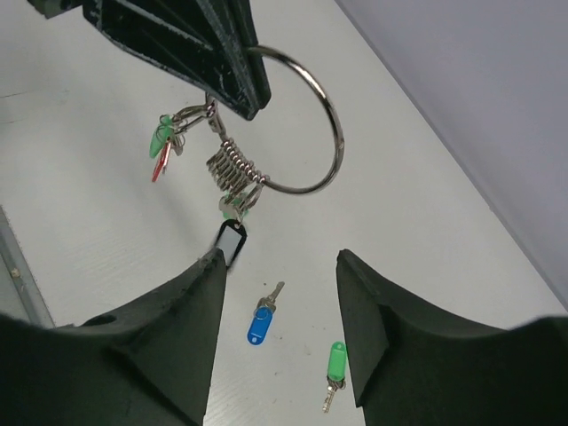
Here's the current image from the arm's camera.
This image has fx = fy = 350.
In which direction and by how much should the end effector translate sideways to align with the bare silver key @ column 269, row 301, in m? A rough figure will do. left: 0.02
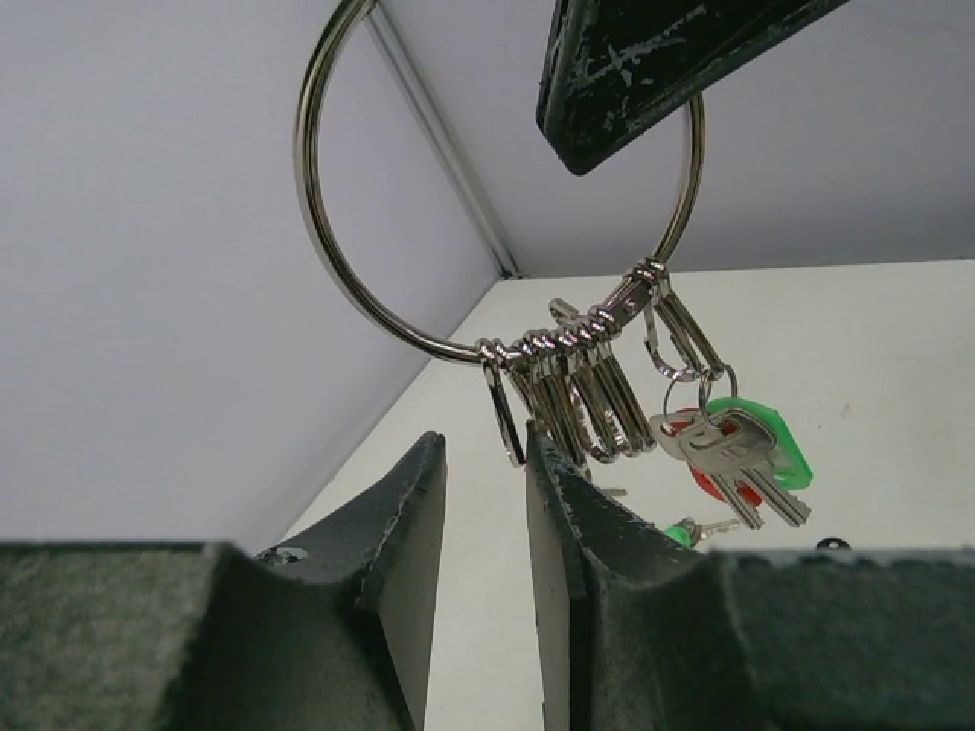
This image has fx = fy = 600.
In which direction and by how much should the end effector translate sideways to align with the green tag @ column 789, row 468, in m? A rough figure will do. right: 0.09
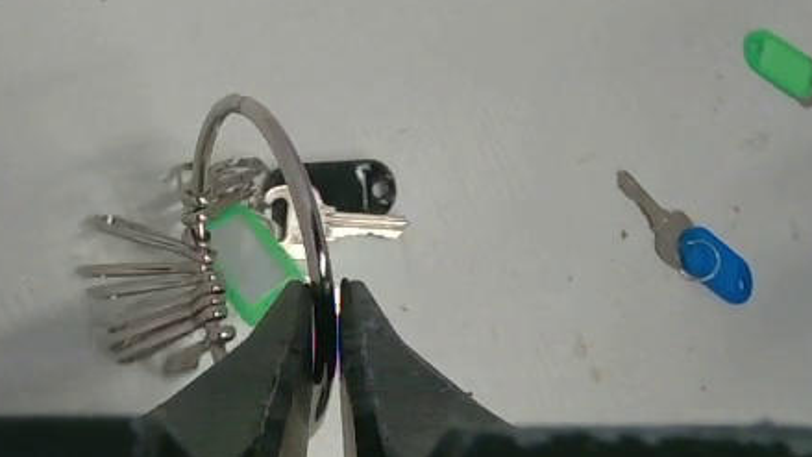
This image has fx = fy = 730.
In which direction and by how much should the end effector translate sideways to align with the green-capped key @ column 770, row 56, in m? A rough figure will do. right: 0.21
